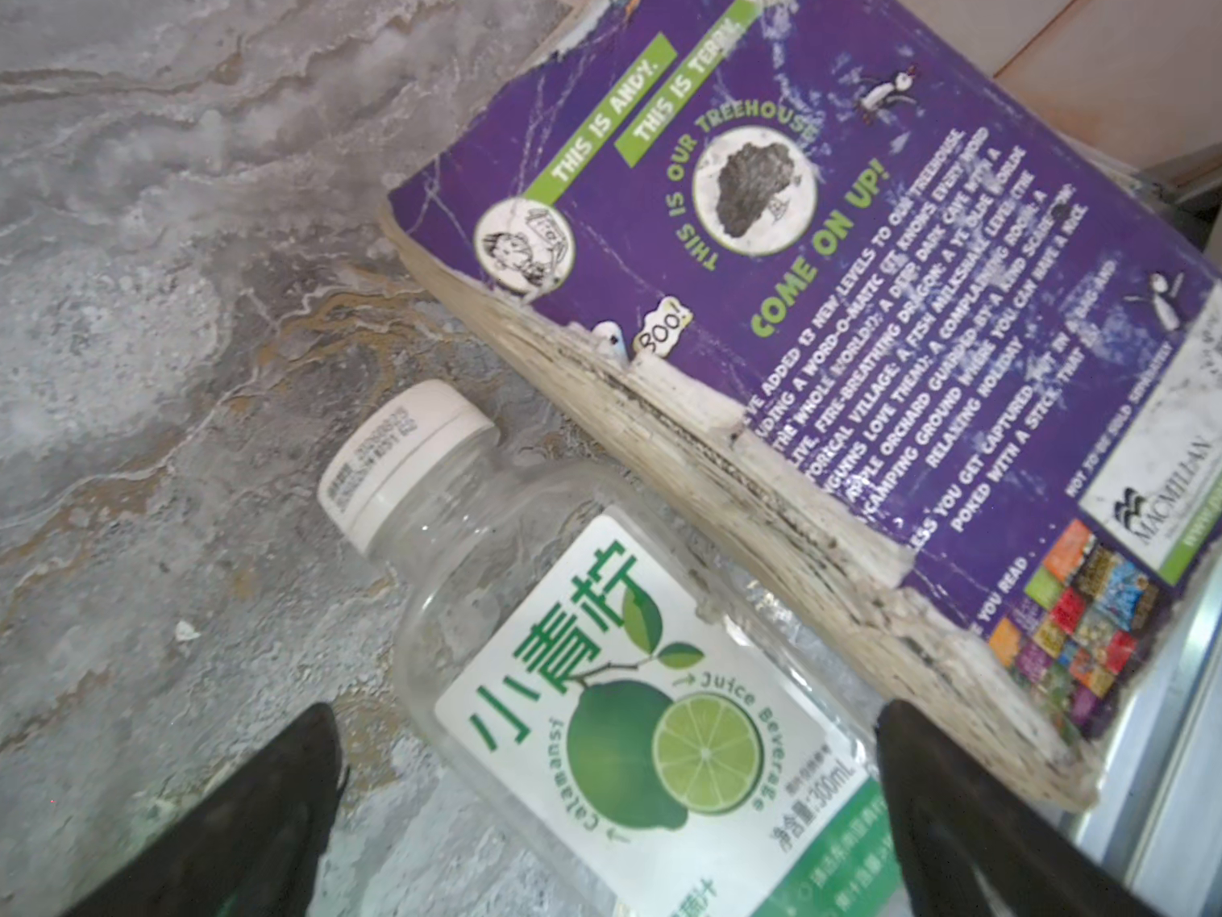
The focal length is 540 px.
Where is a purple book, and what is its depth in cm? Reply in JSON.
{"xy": [876, 285], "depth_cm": 12.8}
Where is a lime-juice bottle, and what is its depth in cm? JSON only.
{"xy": [625, 687], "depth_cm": 10.9}
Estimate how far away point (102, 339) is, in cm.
15.8
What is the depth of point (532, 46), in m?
0.16
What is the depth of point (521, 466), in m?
0.15
